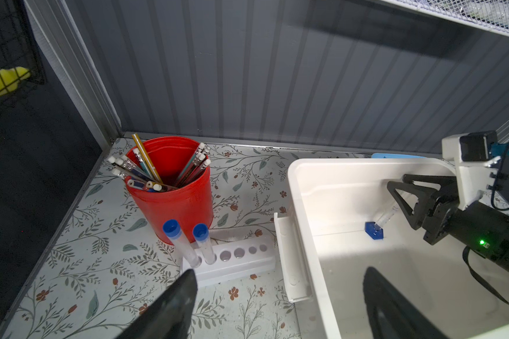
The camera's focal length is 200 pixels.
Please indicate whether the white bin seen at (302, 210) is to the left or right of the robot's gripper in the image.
right
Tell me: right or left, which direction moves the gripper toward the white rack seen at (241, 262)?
left
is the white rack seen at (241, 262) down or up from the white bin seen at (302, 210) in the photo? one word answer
down
